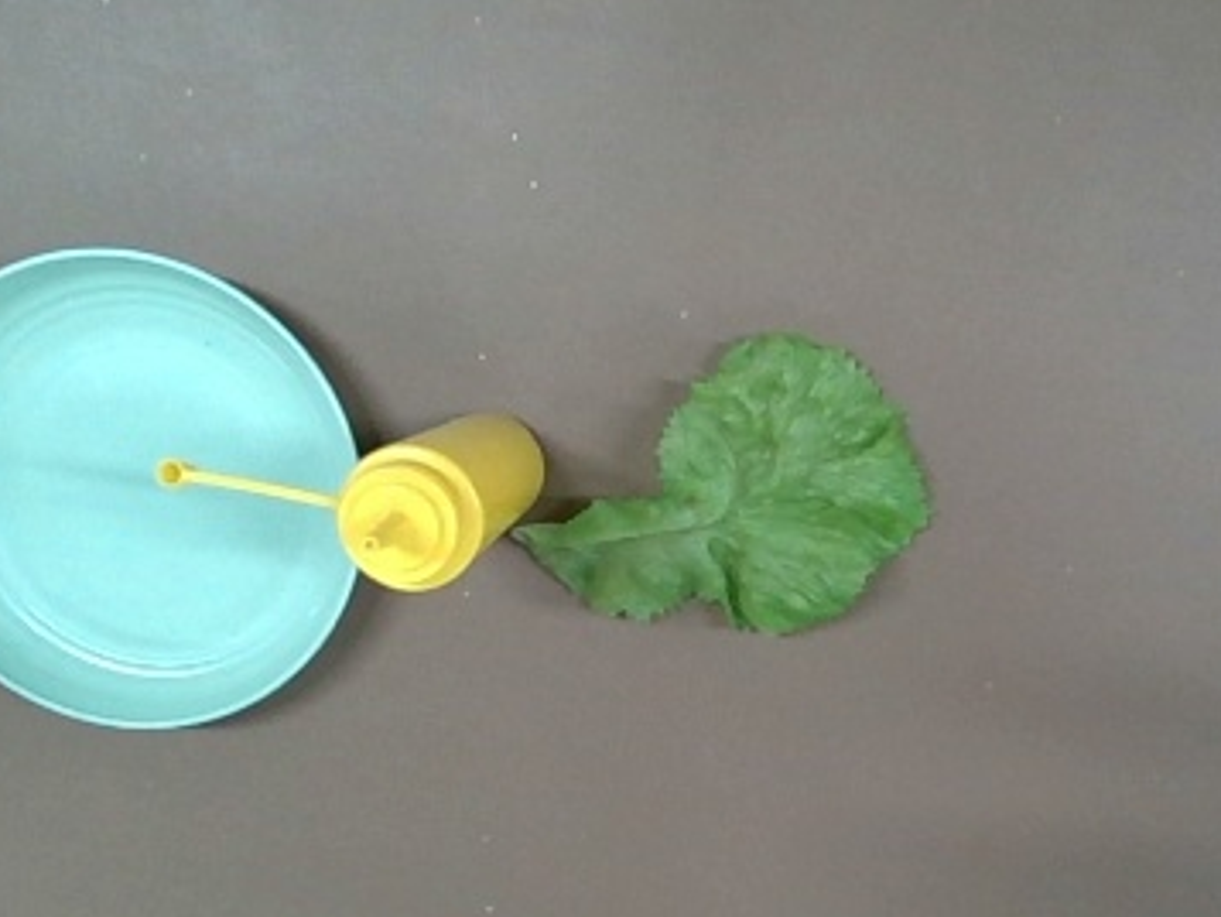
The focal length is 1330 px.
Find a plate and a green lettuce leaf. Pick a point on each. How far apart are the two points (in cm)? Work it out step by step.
Plate: pixel (124, 600), depth ~ 56.9 cm
Green lettuce leaf: pixel (791, 473), depth ~ 54.9 cm
Offset across the image ~ 29.2 cm
Depth offset = 56.9 - 54.9 = 2.0 cm
Total distance = sqrt(offset across the image**2 + depth offset**2) = sqrt(29.2**2 + 2.0**2) = 29.3 cm
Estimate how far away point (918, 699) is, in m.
0.581
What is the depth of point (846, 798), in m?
0.591
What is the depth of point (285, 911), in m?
0.605
